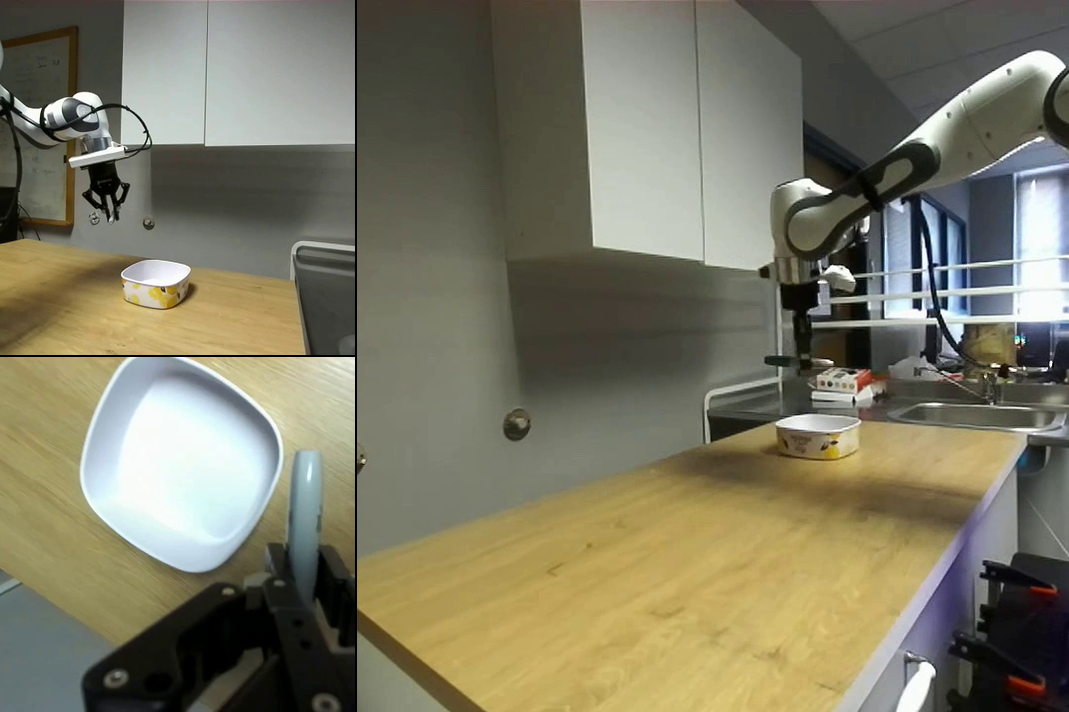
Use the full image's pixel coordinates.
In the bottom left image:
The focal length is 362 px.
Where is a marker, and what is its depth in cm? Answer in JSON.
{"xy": [305, 500], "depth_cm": 15.0}
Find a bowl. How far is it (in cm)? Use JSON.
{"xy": [185, 465], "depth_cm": 38.5}
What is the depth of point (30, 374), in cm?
40.1
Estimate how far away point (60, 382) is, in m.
0.395
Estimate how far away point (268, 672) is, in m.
0.088
